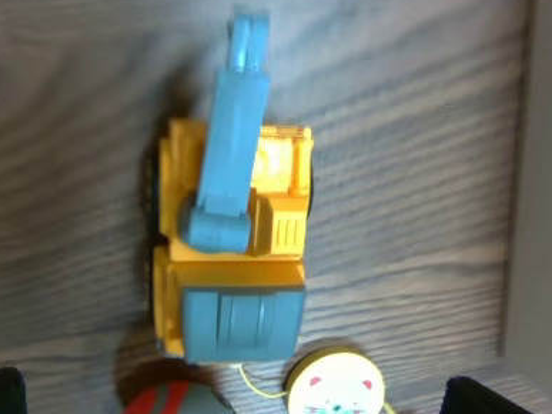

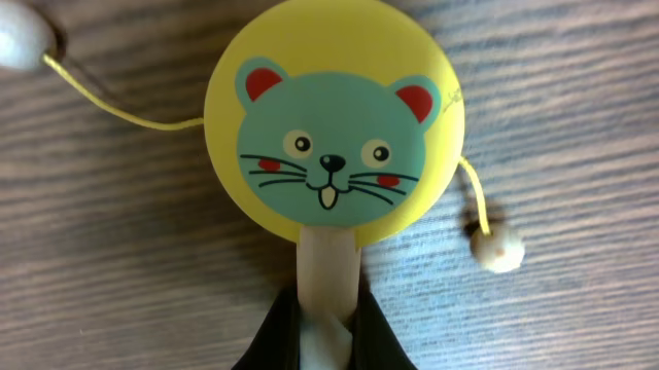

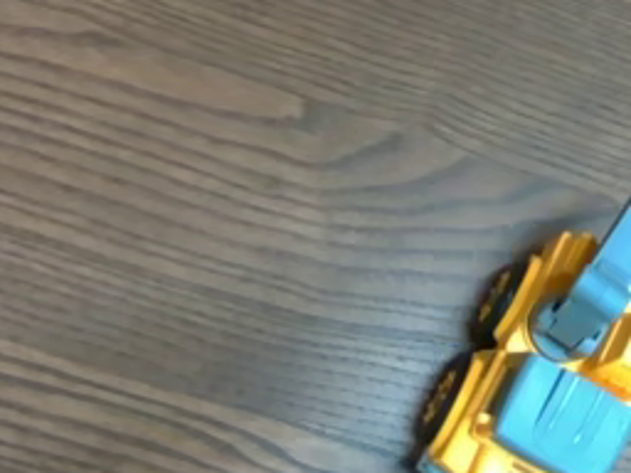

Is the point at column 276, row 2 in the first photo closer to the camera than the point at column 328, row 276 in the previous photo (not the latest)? nope
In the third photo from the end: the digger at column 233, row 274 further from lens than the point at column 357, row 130 nope
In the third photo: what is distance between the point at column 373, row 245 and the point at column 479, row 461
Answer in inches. 3.8 inches
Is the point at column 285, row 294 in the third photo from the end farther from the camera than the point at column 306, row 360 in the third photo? nope
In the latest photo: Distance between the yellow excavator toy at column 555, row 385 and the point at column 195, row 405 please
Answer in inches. 5.2 inches
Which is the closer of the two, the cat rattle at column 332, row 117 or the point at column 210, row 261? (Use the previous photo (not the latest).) the cat rattle at column 332, row 117
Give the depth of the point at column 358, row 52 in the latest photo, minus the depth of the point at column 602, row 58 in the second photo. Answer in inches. 10.4 inches
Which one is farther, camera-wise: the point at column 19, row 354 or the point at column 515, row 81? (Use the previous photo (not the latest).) the point at column 19, row 354
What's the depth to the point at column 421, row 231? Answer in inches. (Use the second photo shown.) 3.3 inches
